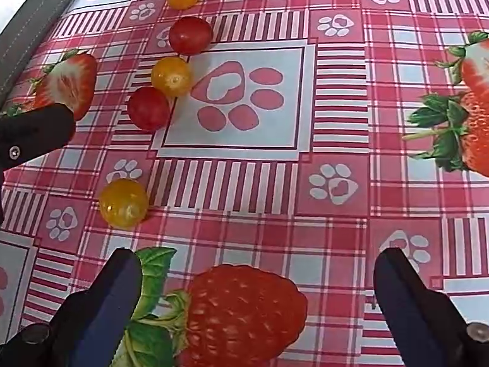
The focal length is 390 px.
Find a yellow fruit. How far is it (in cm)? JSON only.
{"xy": [122, 202], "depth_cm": 15.3}
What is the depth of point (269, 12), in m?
0.217
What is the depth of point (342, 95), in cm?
17.7
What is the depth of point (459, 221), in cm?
13.7
